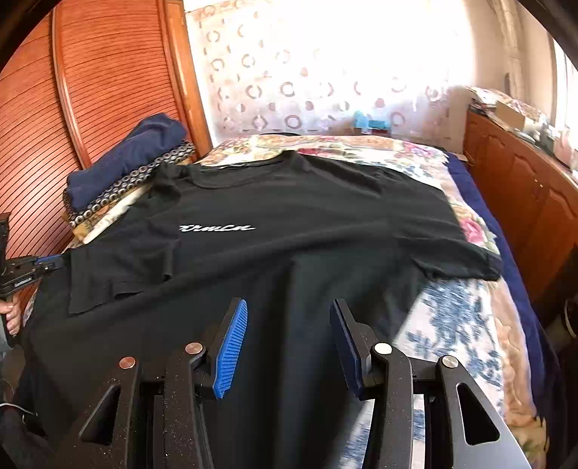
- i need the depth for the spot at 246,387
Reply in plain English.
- From the viewpoint of this photo, the spot at 246,387 is 0.13 m away.
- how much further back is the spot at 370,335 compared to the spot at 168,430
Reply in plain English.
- The depth gap between the spot at 168,430 and the farther spot at 370,335 is 0.05 m.
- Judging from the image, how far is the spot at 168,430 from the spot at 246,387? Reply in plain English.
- The vector from the spot at 168,430 to the spot at 246,387 has a length of 0.11 m.
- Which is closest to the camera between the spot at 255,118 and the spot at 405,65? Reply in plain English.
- Measured from the camera, the closer of the spot at 255,118 and the spot at 405,65 is the spot at 405,65.
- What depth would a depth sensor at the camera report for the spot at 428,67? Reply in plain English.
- The distance from the camera to the spot at 428,67 is 1.23 m.
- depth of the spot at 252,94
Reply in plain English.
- The spot at 252,94 has a depth from the camera of 1.85 m.
